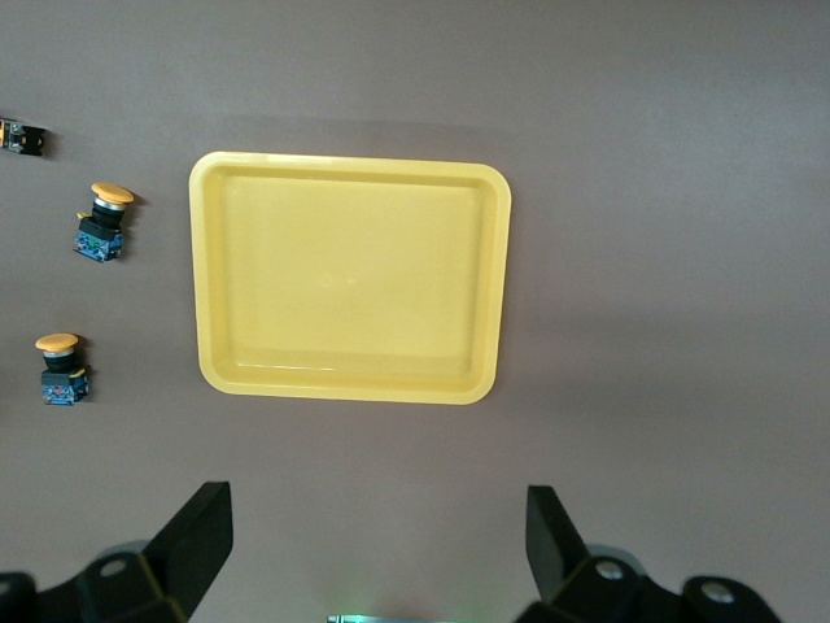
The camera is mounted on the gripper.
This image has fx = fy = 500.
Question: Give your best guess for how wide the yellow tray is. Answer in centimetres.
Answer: ~33.4 cm.

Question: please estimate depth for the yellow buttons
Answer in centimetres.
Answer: ~56.7 cm.

